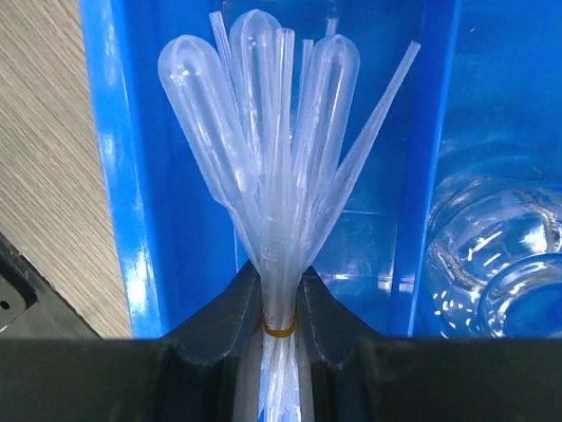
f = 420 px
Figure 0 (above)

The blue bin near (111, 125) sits 0.108 m from the camera.
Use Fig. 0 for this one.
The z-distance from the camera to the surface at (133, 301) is 0.130 m.
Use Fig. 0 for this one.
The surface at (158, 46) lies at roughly 0.116 m from the camera.
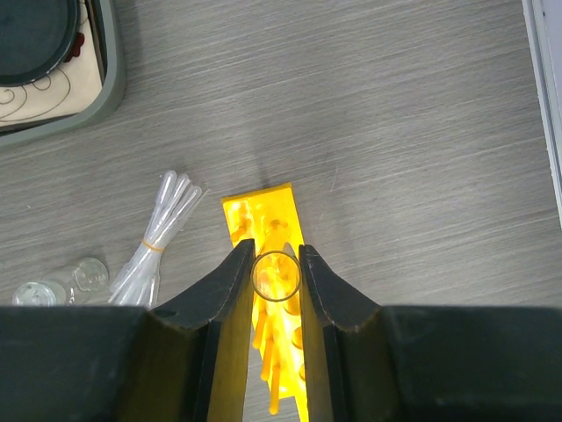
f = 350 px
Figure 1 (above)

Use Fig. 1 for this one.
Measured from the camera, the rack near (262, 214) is 0.363 m away.
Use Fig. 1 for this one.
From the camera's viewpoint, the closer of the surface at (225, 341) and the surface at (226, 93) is the surface at (225, 341).
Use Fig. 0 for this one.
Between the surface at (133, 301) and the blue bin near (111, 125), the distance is 0.056 m.
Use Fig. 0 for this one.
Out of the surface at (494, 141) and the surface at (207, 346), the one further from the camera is the surface at (494, 141).
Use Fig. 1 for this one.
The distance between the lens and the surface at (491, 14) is 0.367 m.
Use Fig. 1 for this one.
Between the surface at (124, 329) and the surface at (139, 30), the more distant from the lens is the surface at (139, 30).
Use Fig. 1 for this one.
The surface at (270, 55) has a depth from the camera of 0.371 m.
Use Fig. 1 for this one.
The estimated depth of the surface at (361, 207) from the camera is 0.382 m.
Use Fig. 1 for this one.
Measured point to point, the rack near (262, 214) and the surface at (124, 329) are 0.326 m apart.
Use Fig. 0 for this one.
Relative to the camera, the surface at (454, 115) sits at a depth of 0.169 m.
